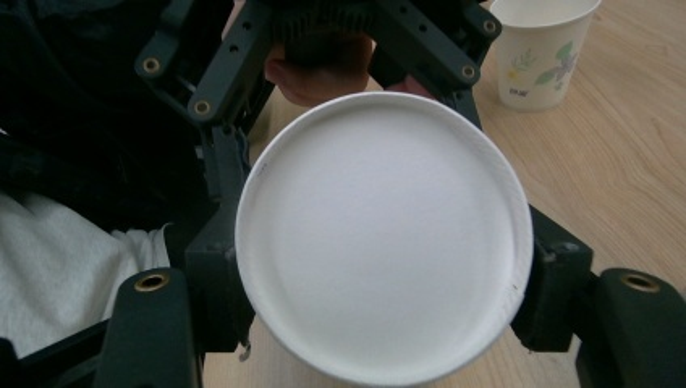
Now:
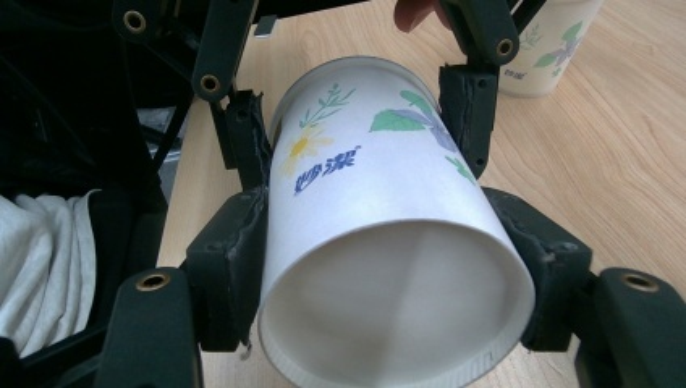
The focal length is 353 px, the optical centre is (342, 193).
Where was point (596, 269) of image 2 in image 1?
[596, 269]
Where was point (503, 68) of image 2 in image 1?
[507, 88]
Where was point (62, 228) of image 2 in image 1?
[146, 256]
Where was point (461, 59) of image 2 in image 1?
hidden
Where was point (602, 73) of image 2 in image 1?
[612, 80]
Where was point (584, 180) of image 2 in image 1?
[588, 186]
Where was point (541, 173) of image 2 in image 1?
[545, 183]
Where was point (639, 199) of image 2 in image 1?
[642, 201]
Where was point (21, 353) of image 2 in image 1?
hidden
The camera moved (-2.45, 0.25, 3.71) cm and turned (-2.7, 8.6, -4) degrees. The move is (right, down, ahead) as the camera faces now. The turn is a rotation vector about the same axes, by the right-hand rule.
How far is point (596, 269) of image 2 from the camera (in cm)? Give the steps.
In image 1: (596, 269)
Lens distortion: small
Corrected for the turn = (596, 269) rotated by (2.7, -8.6, 4) degrees = (516, 260)
Disparity in x = 516 − 596 = -80 px
Pixels from centre = 516 − 342 = 174 px
Depth = (focal length × move right − pixels from centre × move ahead) / disparity = (353 × (-2.45) − 174 × 3.71) / (-80) = (-864.85 − 645.54) / (-80) = -1510.39 / (-80) = 18.9 cm
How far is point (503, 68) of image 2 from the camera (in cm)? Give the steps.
In image 1: (507, 88)
Lens distortion: small
Corrected for the turn = (507, 88) rotated by (2.7, -8.6, 4) degrees = (455, 86)
Disparity in x = 455 − 503 = -48 px
Pixels from centre = 455 − 342 = 113 px
Depth = (focal length × move right − pixels from centre × move ahead) / disparity = (353 × (-2.45) − 113 × 3.71) / (-48) = (-864.85 − 419.23) / (-48) = -1284.08 / (-48) = 26.8 cm
